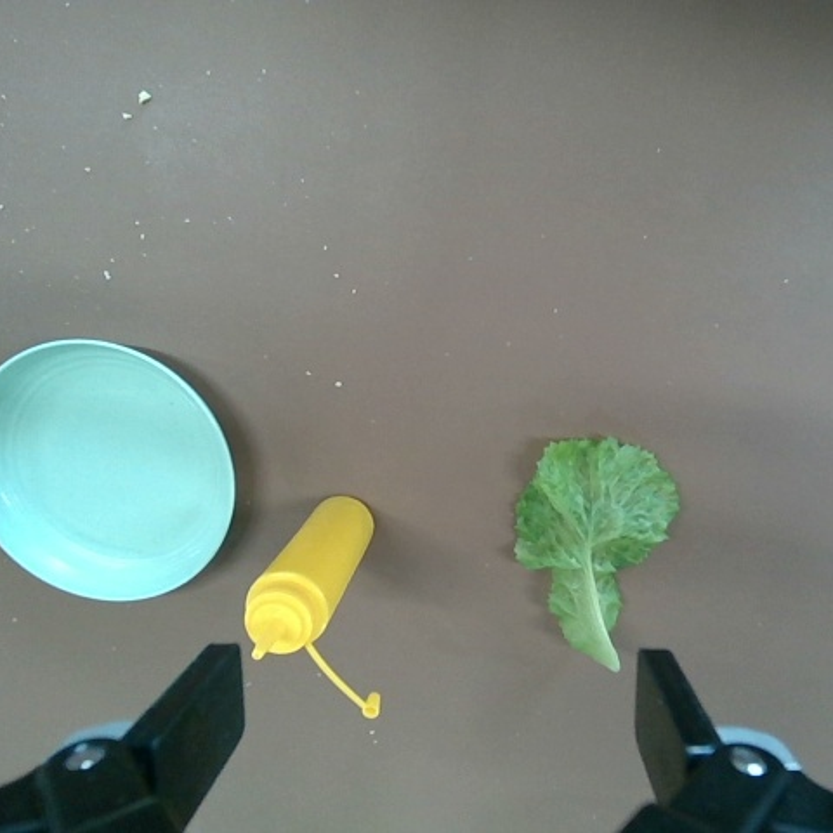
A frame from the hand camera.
Prompt: Which of the yellow squeeze bottle and the mint-green plate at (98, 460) is closer to the fingertips?
Response: That's the yellow squeeze bottle.

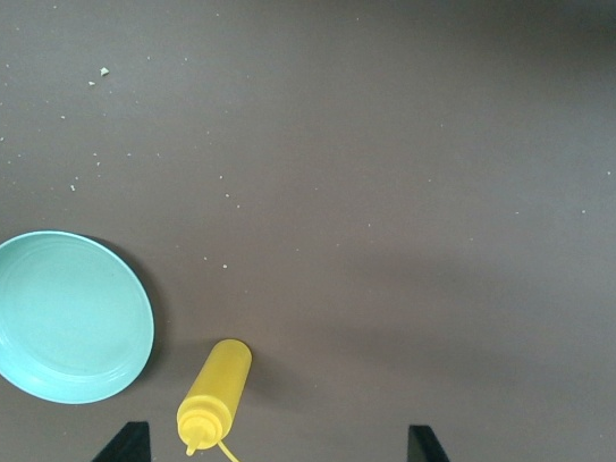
Prompt: Which of the yellow squeeze bottle and the mint-green plate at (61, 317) is closer to the fingertips?
Response: That's the yellow squeeze bottle.

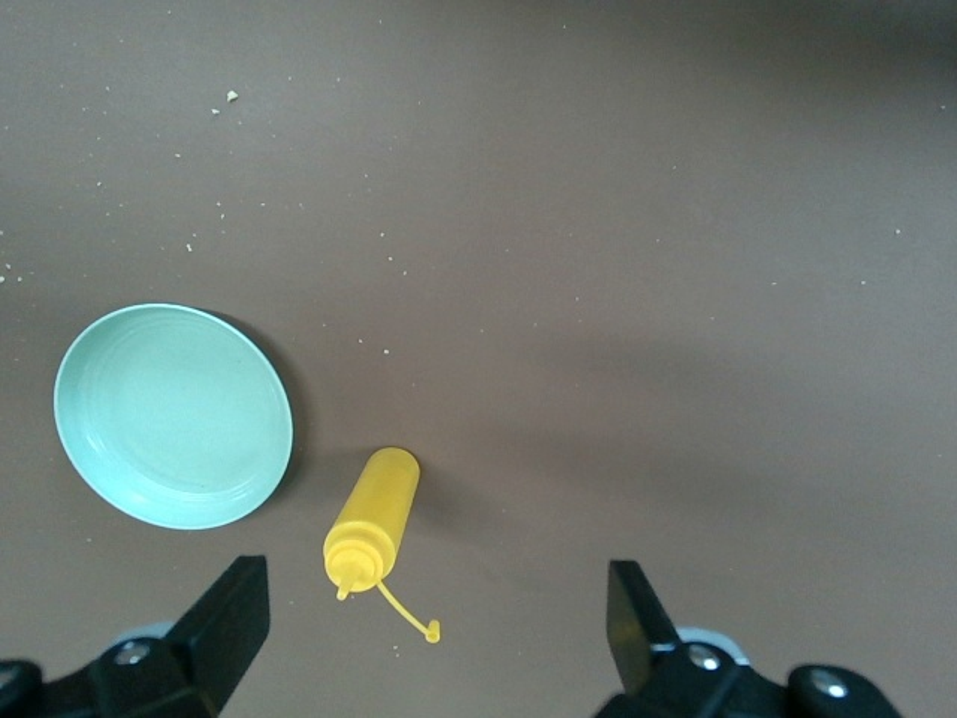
Prompt: Which of the mint-green plate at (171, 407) and the yellow squeeze bottle is closer to the fingertips?
Response: That's the yellow squeeze bottle.

